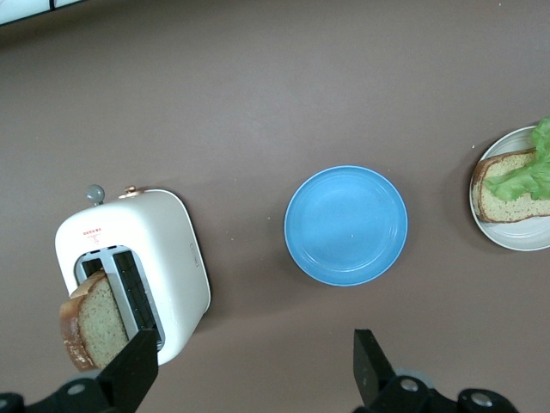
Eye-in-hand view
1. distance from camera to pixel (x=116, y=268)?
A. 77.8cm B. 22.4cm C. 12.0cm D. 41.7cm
D
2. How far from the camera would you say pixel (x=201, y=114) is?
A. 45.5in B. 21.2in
B
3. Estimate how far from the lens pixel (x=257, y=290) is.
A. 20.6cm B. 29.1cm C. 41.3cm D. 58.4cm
D
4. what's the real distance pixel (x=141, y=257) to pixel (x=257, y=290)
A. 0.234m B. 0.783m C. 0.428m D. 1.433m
A
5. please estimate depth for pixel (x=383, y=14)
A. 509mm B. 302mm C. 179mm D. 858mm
A
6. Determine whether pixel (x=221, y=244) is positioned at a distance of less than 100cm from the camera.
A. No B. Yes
B
